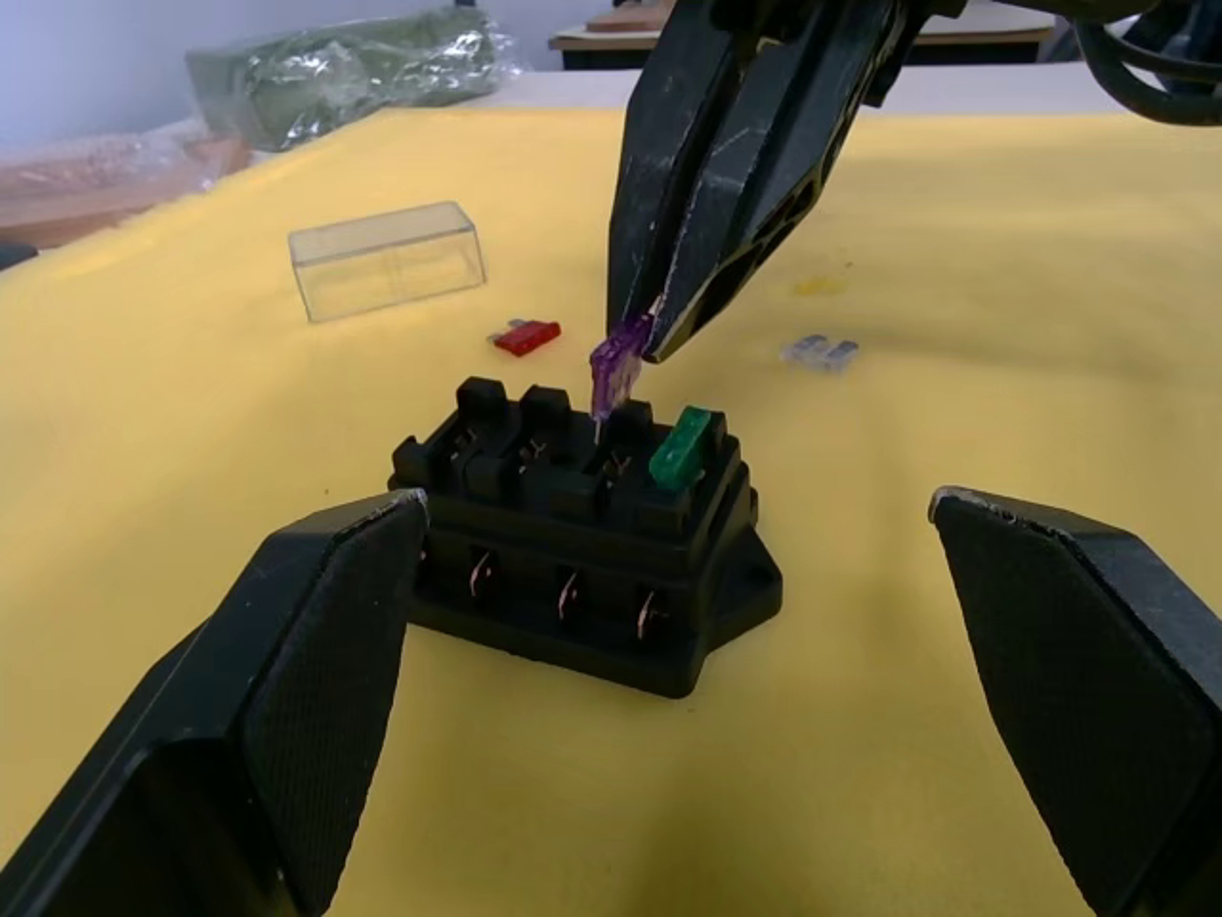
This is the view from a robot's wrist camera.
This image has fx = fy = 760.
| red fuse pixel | x=526, y=339 |
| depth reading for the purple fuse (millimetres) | 131 |
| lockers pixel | No lockers visible |
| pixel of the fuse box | x=583, y=537 |
